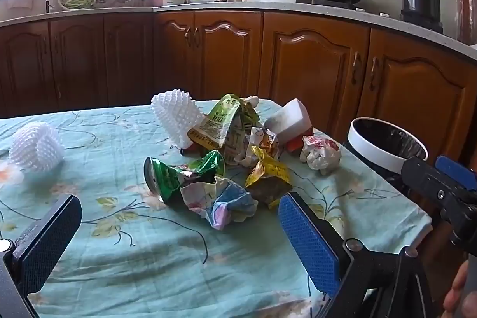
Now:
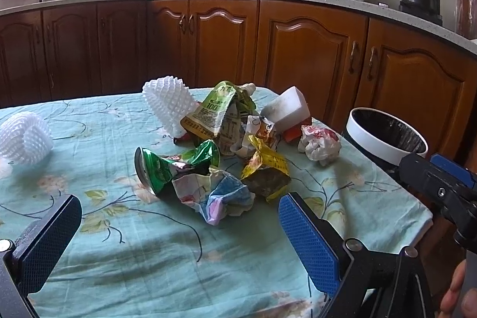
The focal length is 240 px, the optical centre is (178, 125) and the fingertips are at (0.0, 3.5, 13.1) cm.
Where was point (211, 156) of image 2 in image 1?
[217, 166]
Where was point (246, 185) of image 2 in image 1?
[249, 192]
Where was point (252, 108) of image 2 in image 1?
[256, 120]
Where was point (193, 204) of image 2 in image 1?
[199, 210]
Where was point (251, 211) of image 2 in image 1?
[254, 217]
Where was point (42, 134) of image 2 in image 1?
[54, 144]
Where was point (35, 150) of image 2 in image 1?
[47, 158]
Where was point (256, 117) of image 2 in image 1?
[260, 128]
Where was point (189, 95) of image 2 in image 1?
[196, 108]
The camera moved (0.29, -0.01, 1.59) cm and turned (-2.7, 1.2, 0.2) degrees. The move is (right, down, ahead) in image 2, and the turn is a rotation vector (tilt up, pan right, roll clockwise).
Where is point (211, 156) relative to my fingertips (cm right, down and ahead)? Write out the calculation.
Same point in image 1: (217, 166)
Lens distortion: small
Without the rotation = (217, 166) rotated by (2.7, -1.2, -0.2) degrees = (212, 154)
Parallax in y = 154 − 156 = -2 px, too small to triangulate
Estimated depth ≈ 23.2 cm
Right of the camera = (x − centre x) × depth ÷ focal length = (211 − 178) × 23.2 ÷ 240 = 3.2 cm
Down from the camera = (y − centre y) × depth ÷ focal length = (156 − 125) × 23.2 ÷ 240 = 3.0 cm
Offset = (right, down, depth) − fingertips = (3.2, 3.0, 23.2) − (0.0, 3.5, 13.1) = (3.2, -0.5, 10.1) cm
Between the fingers? no
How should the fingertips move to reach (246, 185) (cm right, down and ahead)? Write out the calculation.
Same point in image 1: (249, 192)
Lens distortion: small
Without the rotation = (249, 192) rotated by (2.7, -1.2, -0.2) degrees = (243, 179)
Parallax in y = 179 − 185 = -6 px, too small to triangulate
Estimated depth ≈ 23.2 cm
Right of the camera ≈ 6.9 cm
Down from the camera ≈ 6.0 cm
Offset = (right, down, depth) − fingertips = (6.9, 6.0, 23.2) − (0.0, 3.5, 13.1) = (6.9, 2.5, 10.1) cm
Between the fingers? no
